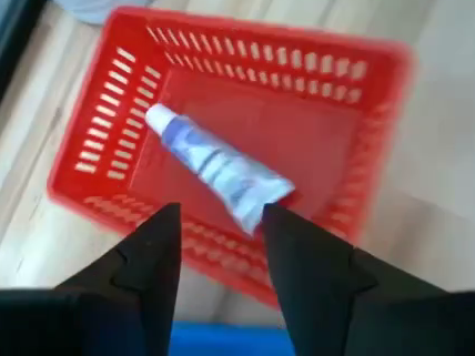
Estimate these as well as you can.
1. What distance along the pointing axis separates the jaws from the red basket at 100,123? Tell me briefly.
The axial distance from the jaws to the red basket at 100,123 is 10.7 cm.
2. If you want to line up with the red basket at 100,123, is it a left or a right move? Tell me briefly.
Horizontally, the red basket at 100,123 is offset from the gripper to the left.
